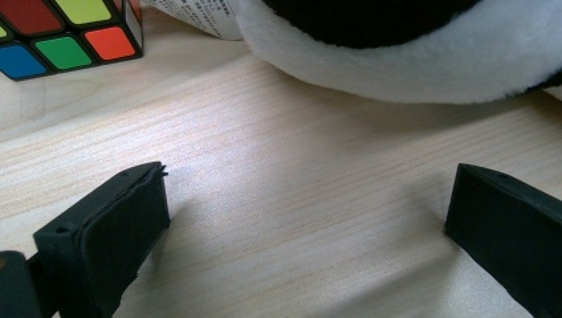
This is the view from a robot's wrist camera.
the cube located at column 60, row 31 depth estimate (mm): 109
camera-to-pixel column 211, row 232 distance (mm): 99
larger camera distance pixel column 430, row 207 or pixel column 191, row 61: pixel column 191, row 61
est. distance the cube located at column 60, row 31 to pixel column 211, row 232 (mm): 96
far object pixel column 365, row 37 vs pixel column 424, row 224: pixel column 424, row 224
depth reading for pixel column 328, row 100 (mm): 121
